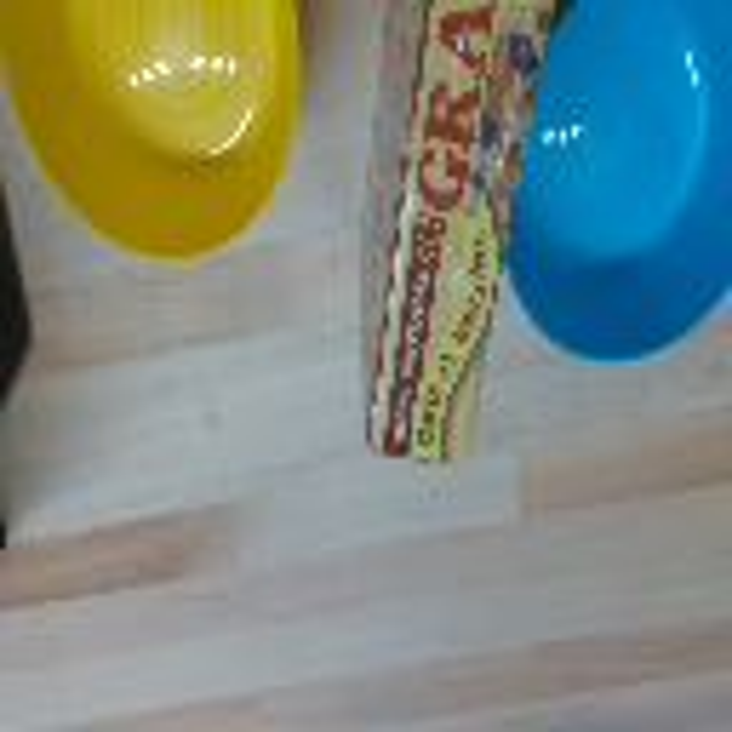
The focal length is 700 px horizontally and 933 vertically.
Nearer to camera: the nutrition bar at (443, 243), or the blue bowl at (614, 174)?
nutrition bar
